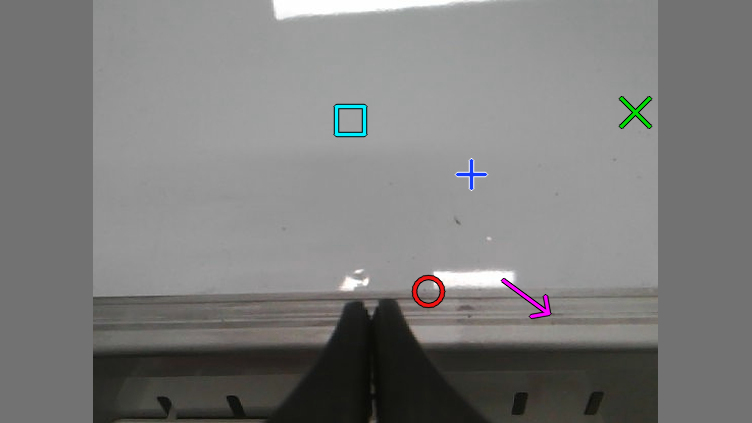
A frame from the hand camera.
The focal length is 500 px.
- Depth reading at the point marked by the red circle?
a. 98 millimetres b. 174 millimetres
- b. 174 millimetres
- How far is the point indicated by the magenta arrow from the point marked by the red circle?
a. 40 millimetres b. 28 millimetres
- a. 40 millimetres
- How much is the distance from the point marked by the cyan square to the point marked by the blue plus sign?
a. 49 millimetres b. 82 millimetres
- a. 49 millimetres
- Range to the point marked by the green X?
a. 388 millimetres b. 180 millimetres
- b. 180 millimetres
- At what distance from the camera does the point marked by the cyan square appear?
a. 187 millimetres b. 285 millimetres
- a. 187 millimetres
